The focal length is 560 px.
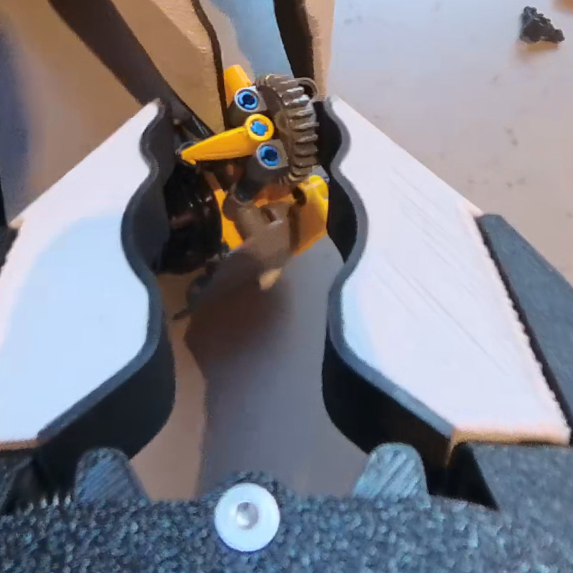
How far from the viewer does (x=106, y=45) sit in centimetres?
18.5

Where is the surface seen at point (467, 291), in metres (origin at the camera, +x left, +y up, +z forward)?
(-0.026, 0.001, 0.085)

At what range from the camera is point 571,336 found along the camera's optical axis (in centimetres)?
8.1

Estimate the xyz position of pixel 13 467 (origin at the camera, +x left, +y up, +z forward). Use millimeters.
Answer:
(29, -18, 63)

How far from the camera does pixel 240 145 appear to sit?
131 mm

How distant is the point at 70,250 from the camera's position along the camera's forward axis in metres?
0.09

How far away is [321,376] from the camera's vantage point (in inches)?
6.98

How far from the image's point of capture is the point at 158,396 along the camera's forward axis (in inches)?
3.03

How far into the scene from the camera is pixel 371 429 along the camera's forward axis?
3.11 inches

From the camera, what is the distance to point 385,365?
7.5 cm

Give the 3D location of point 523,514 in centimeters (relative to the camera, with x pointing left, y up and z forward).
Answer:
(-2.3, -2.1, 6.4)

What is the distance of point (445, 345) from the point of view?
78 mm
